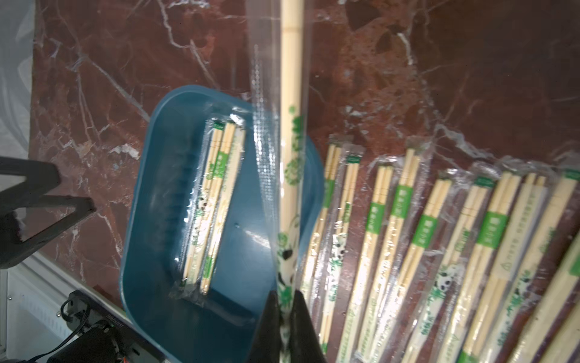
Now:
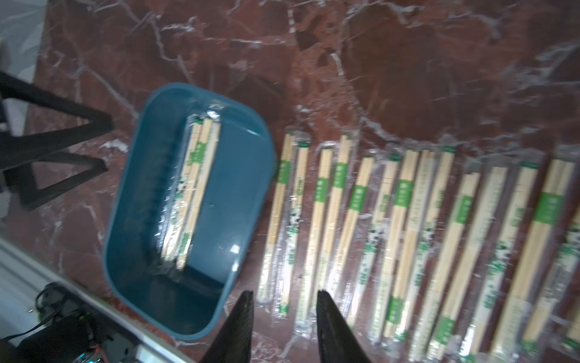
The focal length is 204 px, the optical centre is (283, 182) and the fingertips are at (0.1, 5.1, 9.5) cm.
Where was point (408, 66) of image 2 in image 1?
[517, 51]
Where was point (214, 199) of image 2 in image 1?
[240, 219]
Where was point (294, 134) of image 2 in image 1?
[342, 146]
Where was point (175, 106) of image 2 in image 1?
[190, 112]
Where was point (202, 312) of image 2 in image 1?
[234, 346]
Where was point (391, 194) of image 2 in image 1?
[473, 230]
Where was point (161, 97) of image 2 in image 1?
[173, 103]
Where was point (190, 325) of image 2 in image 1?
[220, 360]
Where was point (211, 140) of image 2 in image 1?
[234, 150]
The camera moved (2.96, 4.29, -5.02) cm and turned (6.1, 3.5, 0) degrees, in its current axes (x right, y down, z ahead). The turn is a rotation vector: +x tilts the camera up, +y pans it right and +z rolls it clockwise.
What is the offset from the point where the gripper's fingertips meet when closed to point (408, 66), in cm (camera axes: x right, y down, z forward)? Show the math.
Match in image 1: (517, 51)
Lens distortion: small
Corrected for the turn = (517, 51) rotated by (-6.1, -3.5, 0) degrees = (478, 87)
Disparity in x = 478 - 408 = 70 px
Pixels from centre = 478 - 283 = 195 px
Depth = (focal length · move right - pixels from centre · move ahead) / disparity = (204 · 2.96 - 195 · (-5.02)) / 70 = (603.84 - (-978.9)) / 70 = 1582.74 / 70 = 22.6 cm
Right of the camera ≈ 13.9 cm
Down from the camera ≈ -12.0 cm
Offset = (right, down, depth) - fingertips = (13.9, -12.0, 22.6) - (0.1, 5.1, 9.5) = (13.8, -17.1, 13.1) cm
Between the fingers? no
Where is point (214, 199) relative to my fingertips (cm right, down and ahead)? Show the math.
Match in image 1: (240, 219)
Lens distortion: small
Corrected for the turn = (240, 219) rotated by (-6.1, -3.5, 0) degrees = (225, 243)
Disparity in y = 243 - 199 = 44 px
Pixels from centre = 243 - 182 = 61 px
Depth = (focal length · move down - pixels from centre · move ahead) / disparity = (204 · 4.29 - 61 · (-5.02)) / 44 = (875.16 - (-306.22)) / 44 = 1181.38 / 44 = 26.8 cm
Right of the camera = (x - centre x) · depth / focal length = (214 - 283) · 26.8 / 204 = -9.1 cm
Down from the camera = (y - centre y) · depth / focal length = (199 - 182) · 26.8 / 204 = 2.2 cm
Offset = (right, down, depth) - fingertips = (-9.1, 2.2, 26.8) - (0.1, 5.1, 9.5) = (-9.2, -2.9, 17.3) cm
Between the fingers? no
